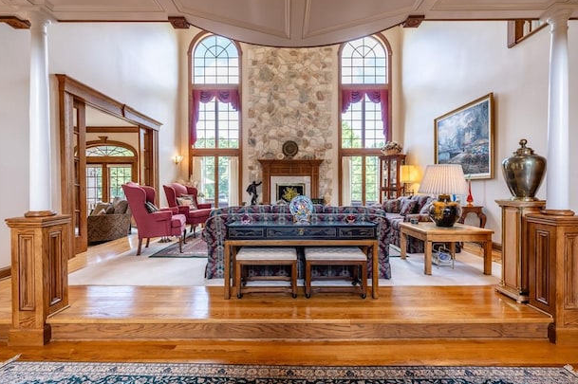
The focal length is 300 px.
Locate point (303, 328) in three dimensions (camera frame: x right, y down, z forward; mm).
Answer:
(111, 1054, 2310)

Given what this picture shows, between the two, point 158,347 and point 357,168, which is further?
point 357,168

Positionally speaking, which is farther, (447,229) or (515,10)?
(447,229)

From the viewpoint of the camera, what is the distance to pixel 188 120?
9.13m

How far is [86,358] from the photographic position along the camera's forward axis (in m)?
2.10

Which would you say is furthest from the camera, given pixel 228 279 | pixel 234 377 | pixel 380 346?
pixel 228 279

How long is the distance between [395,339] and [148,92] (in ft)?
23.5

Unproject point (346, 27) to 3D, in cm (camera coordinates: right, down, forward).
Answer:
(54, -153, 278)

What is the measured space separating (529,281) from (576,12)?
2.38m

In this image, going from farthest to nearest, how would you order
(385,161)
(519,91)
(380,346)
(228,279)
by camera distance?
(385,161) → (519,91) → (228,279) → (380,346)

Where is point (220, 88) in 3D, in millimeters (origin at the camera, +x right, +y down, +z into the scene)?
(-2090, -3172, 9128)

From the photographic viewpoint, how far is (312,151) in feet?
29.5

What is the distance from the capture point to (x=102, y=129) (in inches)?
337

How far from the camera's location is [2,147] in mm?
3423

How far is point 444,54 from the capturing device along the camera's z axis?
255 inches

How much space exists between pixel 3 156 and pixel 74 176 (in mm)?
1145

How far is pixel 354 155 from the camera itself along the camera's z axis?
917 cm

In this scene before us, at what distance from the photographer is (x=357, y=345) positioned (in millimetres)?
2236

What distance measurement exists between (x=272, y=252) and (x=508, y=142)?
4.24 m

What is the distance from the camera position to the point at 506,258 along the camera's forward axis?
2851mm

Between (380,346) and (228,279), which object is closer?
(380,346)

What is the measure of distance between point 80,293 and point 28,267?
2.60 ft

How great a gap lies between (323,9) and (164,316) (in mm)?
2795
